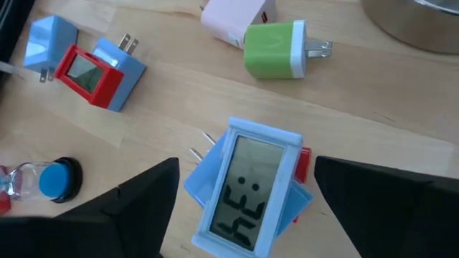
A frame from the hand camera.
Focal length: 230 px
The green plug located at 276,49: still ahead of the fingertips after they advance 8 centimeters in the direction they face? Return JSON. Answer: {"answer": false}
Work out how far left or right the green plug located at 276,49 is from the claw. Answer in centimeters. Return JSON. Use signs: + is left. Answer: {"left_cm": -2.0}
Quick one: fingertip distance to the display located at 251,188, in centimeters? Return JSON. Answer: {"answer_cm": 1.0}
